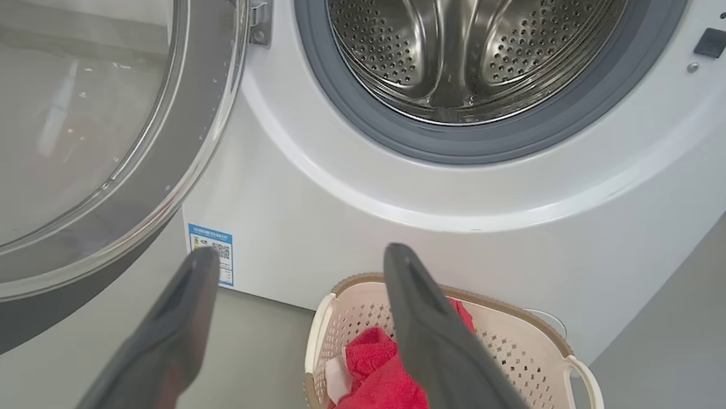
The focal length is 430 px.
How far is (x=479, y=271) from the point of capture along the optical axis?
1.790ft

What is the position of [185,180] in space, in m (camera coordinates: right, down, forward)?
(-0.121, -0.016, 0.280)

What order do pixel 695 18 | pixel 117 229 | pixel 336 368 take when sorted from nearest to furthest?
pixel 117 229
pixel 695 18
pixel 336 368

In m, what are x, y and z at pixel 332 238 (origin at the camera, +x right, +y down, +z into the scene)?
(-0.039, 0.044, 0.554)

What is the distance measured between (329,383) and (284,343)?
11.6 centimetres

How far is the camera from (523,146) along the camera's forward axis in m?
0.462

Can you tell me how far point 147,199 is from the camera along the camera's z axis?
27.5cm

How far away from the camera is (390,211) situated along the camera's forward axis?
0.524m

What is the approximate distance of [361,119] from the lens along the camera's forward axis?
1.548 ft

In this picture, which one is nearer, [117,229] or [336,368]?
[117,229]

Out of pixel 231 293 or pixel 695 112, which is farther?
pixel 231 293

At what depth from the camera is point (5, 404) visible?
1.531 ft

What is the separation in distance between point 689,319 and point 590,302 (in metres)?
0.400

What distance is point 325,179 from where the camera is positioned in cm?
51.2

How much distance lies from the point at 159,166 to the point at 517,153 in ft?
1.164

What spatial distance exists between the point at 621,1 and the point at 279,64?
318 mm

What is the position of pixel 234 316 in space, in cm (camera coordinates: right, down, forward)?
(-19.4, 17.1, 63.4)

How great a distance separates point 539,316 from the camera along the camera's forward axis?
0.573 metres

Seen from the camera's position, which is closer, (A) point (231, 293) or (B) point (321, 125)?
(B) point (321, 125)

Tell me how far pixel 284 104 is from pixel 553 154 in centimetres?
28.8

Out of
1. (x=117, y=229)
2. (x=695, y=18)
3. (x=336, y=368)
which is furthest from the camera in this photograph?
(x=336, y=368)

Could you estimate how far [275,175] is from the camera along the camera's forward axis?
1.667 ft

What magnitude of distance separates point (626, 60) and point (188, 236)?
1.828 ft
